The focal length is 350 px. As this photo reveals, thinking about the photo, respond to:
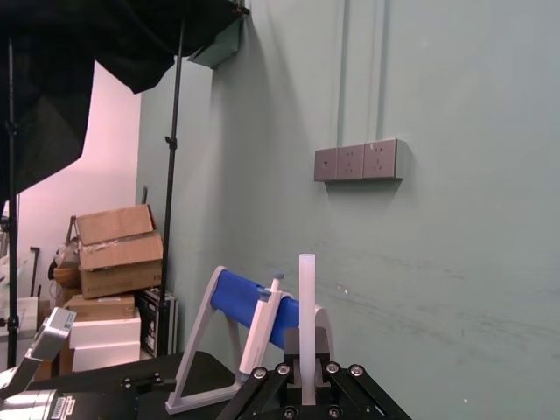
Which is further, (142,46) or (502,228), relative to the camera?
(142,46)

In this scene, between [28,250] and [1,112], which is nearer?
[1,112]

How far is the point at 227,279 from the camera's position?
0.64 metres

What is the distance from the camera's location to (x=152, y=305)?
172.4 centimetres

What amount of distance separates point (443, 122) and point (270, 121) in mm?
626

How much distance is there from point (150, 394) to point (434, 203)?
0.70 m

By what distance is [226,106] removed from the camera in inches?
57.33

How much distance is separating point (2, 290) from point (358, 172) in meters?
1.24

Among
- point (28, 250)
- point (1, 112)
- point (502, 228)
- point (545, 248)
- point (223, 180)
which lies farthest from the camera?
point (28, 250)

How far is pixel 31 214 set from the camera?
2221 mm

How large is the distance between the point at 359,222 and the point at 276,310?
440mm

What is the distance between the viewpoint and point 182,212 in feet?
5.88

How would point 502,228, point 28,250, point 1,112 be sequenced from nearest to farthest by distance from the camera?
point 502,228, point 1,112, point 28,250

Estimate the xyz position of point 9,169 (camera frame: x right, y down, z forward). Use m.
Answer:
(-0.846, -0.143, 1.052)

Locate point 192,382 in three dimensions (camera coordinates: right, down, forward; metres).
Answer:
(-0.201, 0.369, 0.754)

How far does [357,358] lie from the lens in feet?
2.81

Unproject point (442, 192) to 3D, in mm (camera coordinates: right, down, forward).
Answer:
(326, -48, 705)

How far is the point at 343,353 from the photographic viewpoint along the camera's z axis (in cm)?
89.4

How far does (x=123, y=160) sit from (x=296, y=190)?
1.88m

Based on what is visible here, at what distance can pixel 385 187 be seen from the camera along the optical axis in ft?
2.67

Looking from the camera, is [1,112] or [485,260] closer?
[485,260]

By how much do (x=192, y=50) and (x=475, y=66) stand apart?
98.3 centimetres

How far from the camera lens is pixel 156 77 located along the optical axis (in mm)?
1219
